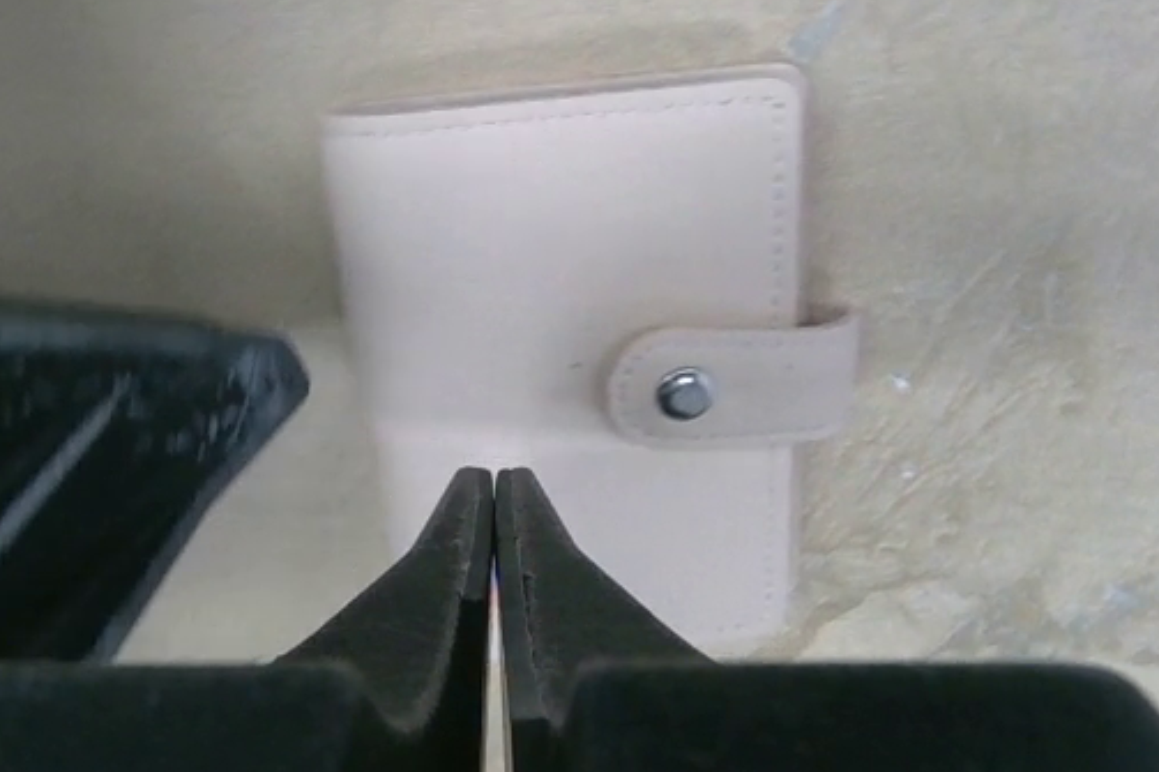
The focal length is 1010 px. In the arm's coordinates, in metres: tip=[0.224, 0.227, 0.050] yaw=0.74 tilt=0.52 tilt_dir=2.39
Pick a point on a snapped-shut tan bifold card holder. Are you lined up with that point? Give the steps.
Snapped-shut tan bifold card holder: pixel (584, 346)
Where the gripper would land: (507, 386)
Offset right in the picture: about 0.014 m
Offset up in the picture: about 0.008 m
Picture right, in the arm's axes = (cos(yaw), sin(yaw)) = (cos(0.74), sin(0.74)) = (0.738, 0.674)
Picture up, in the arm's axes = (-sin(yaw), cos(yaw)) = (-0.674, 0.738)
Move = offset right * picture right + offset up * picture up = 0.014 * (0.738, 0.674) + 0.008 * (-0.674, 0.738) = (0.005, 0.015) m
Goal = tip + move = (0.224, 0.227) + (0.005, 0.015) = (0.229, 0.242) m
Length of the move = sqrt(0.005^2 + 0.015^2) = 0.016 m
Lined up (within 0.02 m)? 0.016 < 0.02, so yes
